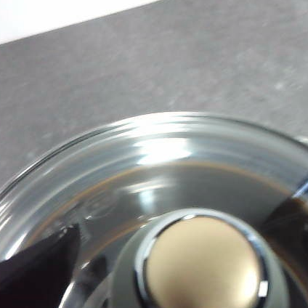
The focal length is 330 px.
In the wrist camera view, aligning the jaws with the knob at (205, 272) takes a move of 0.2 in right and 0.0 in down.
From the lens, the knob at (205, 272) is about 4.4 in away.
